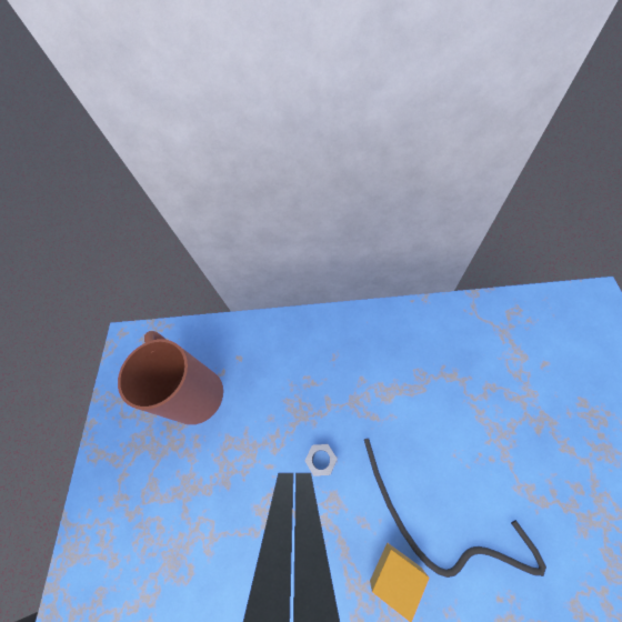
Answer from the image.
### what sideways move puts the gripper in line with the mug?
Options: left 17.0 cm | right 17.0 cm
left 17.0 cm

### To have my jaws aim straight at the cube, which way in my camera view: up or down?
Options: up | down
down

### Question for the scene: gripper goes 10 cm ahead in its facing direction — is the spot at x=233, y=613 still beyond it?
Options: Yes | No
Yes

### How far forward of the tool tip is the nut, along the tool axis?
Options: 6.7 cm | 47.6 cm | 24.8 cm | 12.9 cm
24.8 cm

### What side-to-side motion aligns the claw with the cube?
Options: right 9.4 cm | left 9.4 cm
right 9.4 cm

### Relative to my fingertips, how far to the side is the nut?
Right 1.8 cm.

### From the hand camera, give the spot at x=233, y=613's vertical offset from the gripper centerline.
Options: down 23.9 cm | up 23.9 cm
down 23.9 cm

